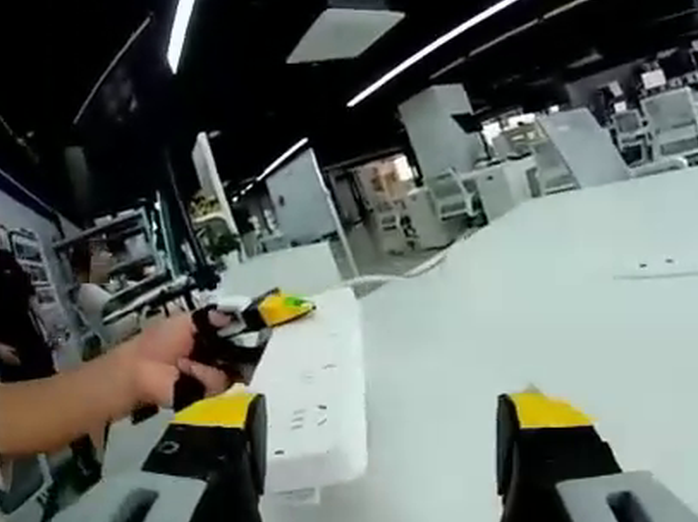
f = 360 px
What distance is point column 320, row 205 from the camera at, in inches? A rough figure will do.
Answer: About 98 in.
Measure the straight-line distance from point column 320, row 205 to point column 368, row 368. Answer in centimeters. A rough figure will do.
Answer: Best guess: 217 cm.
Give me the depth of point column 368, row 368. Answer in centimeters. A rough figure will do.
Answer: It's 40 cm away.
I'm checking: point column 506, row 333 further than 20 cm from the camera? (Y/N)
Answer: Y.
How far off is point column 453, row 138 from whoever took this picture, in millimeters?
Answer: I'd estimate 5247 mm.
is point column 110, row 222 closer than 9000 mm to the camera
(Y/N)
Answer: Y.
